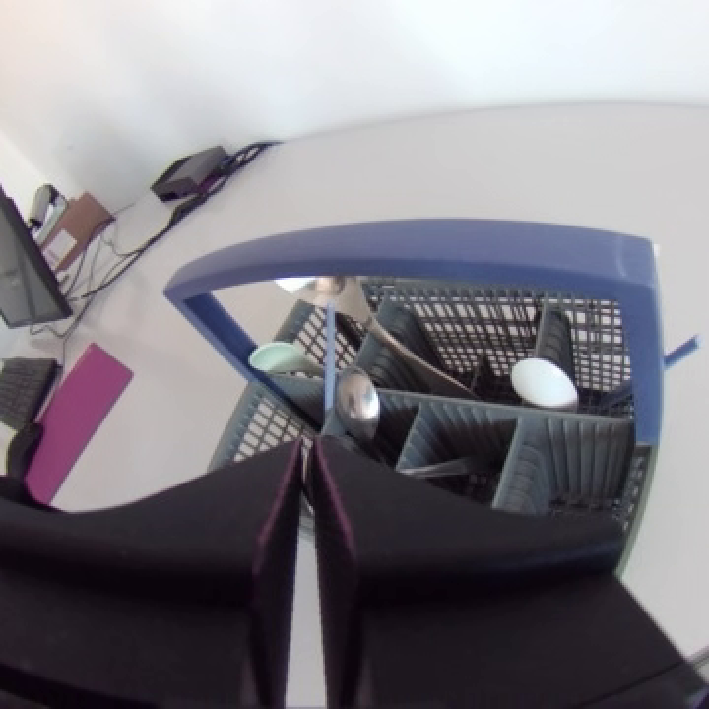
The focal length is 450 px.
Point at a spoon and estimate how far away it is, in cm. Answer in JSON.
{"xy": [276, 357], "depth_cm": 26.3}
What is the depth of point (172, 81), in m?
0.909
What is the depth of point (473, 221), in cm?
11.6
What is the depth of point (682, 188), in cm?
30.2
